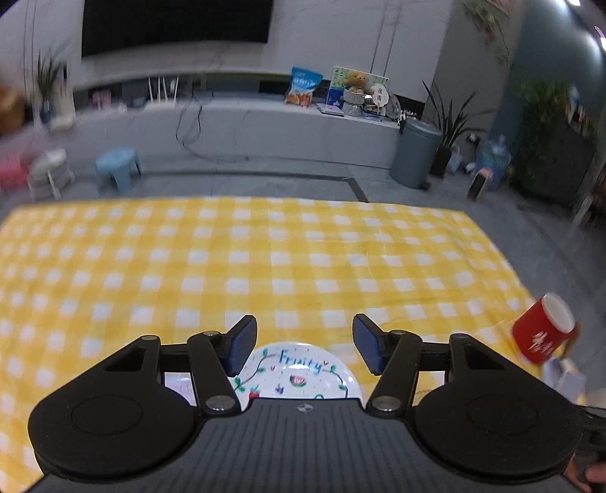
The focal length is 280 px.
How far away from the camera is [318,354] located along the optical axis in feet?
0.99

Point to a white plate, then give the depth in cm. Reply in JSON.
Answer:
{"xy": [299, 374], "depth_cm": 28.5}

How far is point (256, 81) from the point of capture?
1496 mm

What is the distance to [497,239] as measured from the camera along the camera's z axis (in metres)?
1.39

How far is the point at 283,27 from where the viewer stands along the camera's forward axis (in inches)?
49.64

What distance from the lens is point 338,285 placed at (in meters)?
0.40

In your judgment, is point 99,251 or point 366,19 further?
point 366,19

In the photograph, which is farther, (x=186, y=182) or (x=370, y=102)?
(x=370, y=102)

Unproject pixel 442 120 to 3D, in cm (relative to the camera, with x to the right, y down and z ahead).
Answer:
(99.0, -95.4, 169.1)

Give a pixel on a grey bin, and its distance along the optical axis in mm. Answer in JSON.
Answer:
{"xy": [415, 152], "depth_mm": 1502}

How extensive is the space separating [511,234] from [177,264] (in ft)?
6.21

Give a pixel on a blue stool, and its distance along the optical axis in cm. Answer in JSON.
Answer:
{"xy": [117, 167], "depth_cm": 107.8}

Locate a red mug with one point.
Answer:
(544, 330)

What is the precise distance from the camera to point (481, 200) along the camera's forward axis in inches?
69.10

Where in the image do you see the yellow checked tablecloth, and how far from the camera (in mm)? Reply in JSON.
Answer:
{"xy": [265, 266], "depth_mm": 406}

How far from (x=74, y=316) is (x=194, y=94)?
1.60m

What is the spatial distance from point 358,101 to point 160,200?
4.889 ft

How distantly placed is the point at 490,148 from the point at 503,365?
7.986 ft

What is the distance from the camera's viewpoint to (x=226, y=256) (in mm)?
407

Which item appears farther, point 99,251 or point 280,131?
point 280,131

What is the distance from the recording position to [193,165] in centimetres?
143.4

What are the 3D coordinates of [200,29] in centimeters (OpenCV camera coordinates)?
(-57.5, -123.3, 111.8)
